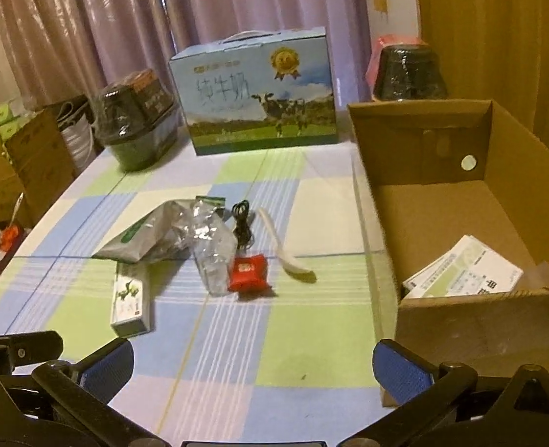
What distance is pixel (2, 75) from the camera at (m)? That's 1.535 metres.
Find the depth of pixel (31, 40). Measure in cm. Around 144.7 centimetres.
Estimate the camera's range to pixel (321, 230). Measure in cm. The camera is 46.1 centimetres from pixel (321, 230).
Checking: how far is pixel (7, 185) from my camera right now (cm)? It's 106.7 centimetres away.
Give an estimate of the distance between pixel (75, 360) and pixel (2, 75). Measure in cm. It comes to 204.0 centimetres.
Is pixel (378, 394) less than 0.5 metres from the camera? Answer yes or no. Yes
